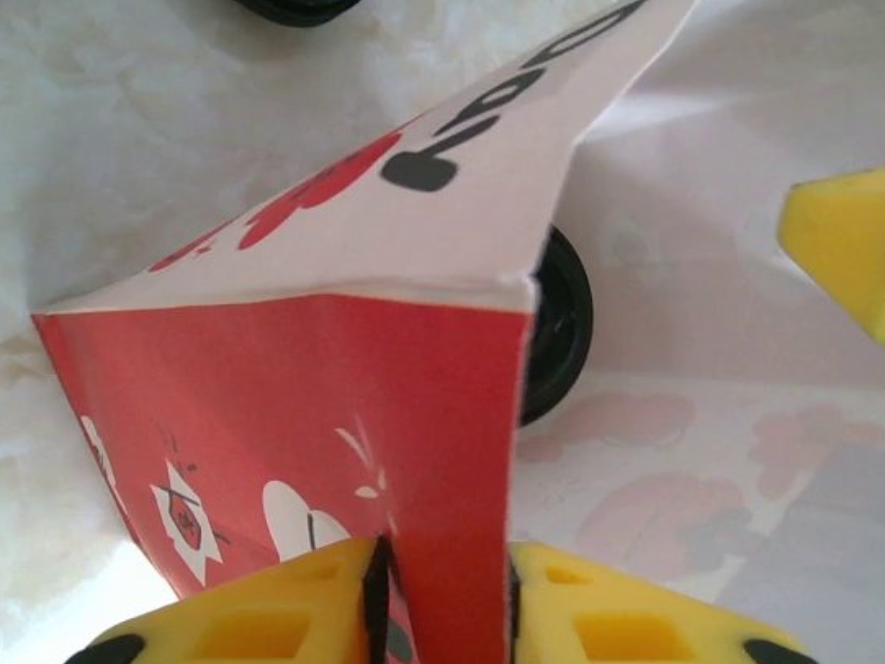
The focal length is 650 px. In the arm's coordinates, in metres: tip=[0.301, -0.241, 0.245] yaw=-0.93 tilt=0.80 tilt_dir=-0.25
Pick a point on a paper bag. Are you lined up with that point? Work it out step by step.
Paper bag: at (303, 383)
Spot straight below the gripper: (110, 419)
Gap right in the image ≈ -0.018 m (measured parallel to the ground, though from here the point appears right of the landing spot)
Gap up in the image ≈ 0.027 m
Image right, in the arm's axes = (cos(yaw), sin(yaw)) = (cos(-0.93), sin(-0.93)) = (0.598, -0.802)
Image up, in the arm's axes = (-sin(yaw), cos(yaw)) = (0.802, 0.598)
Move = gap right × image right + gap up × image up = -0.018 × (0.598, -0.802) + 0.027 × (0.802, 0.598) = (0.011, 0.031) m
Target = tip + move = (0.301, -0.241) + (0.011, 0.031) = (0.312, -0.210) m
Distance to move = √(0.011² + 0.031²) = 0.033 m
Lined up (within 0.02 m)? 0.033 ≥ 0.02, so no
